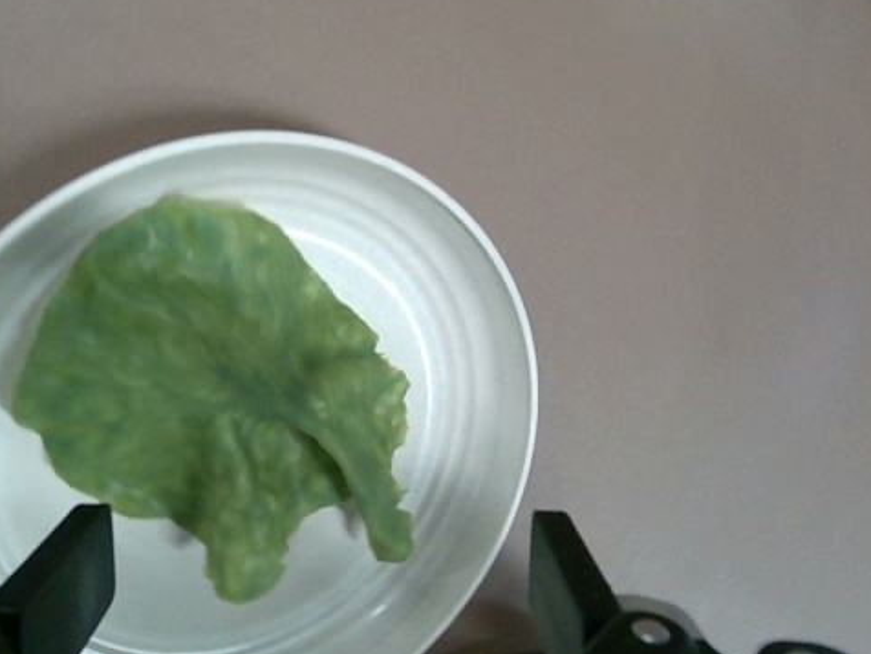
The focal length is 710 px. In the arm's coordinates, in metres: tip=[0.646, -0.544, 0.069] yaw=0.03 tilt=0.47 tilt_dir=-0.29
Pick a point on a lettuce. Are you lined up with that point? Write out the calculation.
Lettuce: at (207, 387)
Spot straight below the gripper: (248, 439)
Offset right in the image: about -0.010 m
Offset up in the image: about 0.019 m
Image right, in the arm's axes = (cos(yaw), sin(yaw)) = (cos(0.03), sin(0.03)) = (1.000, 0.030)
Image up, in the arm's axes = (-sin(yaw), cos(yaw)) = (-0.030, 1.000)
Move = offset right * image right + offset up * image up = -0.010 * (1.000, 0.030) + 0.019 * (-0.030, 1.000) = (-0.011, 0.019) m
New position = tip + move = (0.646, -0.544) + (-0.011, 0.019) = (0.635, -0.525) m
Length of the move = sqrt((-0.011)^2 + 0.019^2) = 0.022 m
Lined up (within 0.02 m)? 0.022 >= 0.02, so no
